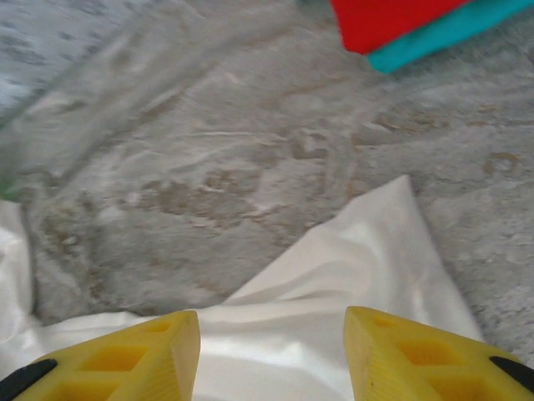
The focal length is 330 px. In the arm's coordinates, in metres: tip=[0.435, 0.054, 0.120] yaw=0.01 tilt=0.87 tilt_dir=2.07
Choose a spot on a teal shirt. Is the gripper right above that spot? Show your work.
Teal shirt: pixel (450, 38)
Spot straight below the gripper: (361, 312)
Error right in the image: about 0.065 m
Error up in the image: about 0.133 m
Image right, in the arm's axes = (cos(yaw), sin(yaw)) = (cos(0.01), sin(0.01)) = (1.000, 0.010)
Image up, in the arm's axes = (-sin(yaw), cos(yaw)) = (-0.010, 1.000)
Move = error right * image right + error up * image up = 0.065 * (1.000, 0.010) + 0.133 * (-0.010, 1.000) = (0.064, 0.134) m
Target = tip + move = (0.435, 0.054) + (0.064, 0.134) = (0.499, 0.188) m
Length of the move = sqrt(0.064^2 + 0.134^2) = 0.148 m
Lined up (within 0.02 m)? 0.148 >= 0.02, so no
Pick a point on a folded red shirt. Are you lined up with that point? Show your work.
Folded red shirt: pixel (391, 17)
Spot straight below the gripper: (361, 312)
Error right in the image: about 0.040 m
Error up in the image: about 0.146 m
Image right, in the arm's axes = (cos(yaw), sin(yaw)) = (cos(0.01), sin(0.01)) = (1.000, 0.010)
Image up, in the arm's axes = (-sin(yaw), cos(yaw)) = (-0.010, 1.000)
Move = error right * image right + error up * image up = 0.040 * (1.000, 0.010) + 0.146 * (-0.010, 1.000) = (0.039, 0.146) m
Target = tip + move = (0.435, 0.054) + (0.039, 0.146) = (0.474, 0.200) m
Length of the move = sqrt(0.039^2 + 0.146^2) = 0.151 m
Lined up (within 0.02 m)? 0.151 >= 0.02, so no
